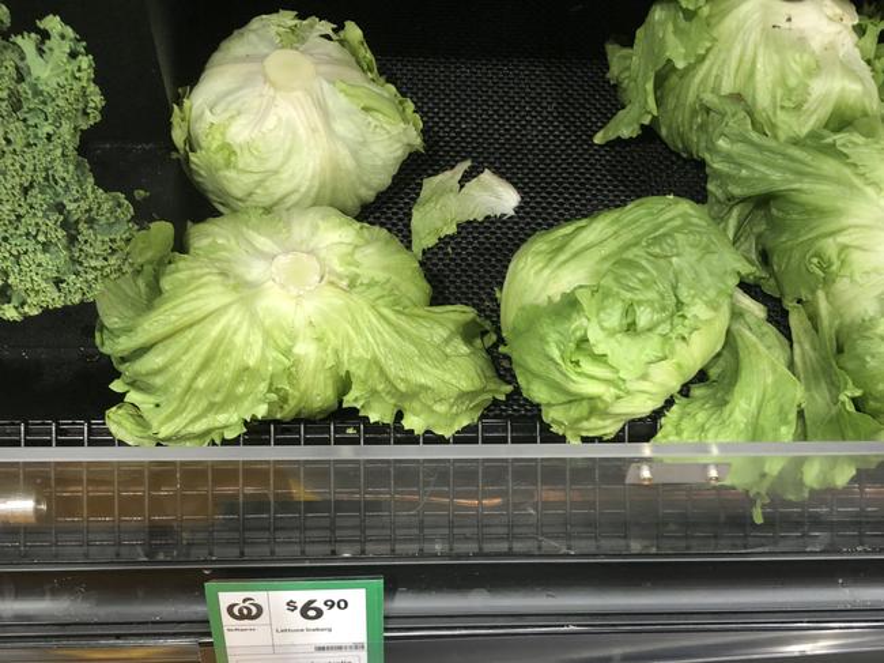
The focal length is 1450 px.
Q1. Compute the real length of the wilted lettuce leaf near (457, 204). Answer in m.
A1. 0.076 metres

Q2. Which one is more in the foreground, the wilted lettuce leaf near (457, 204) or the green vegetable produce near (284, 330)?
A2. The green vegetable produce

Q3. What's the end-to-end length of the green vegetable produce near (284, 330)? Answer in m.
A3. 0.240 metres

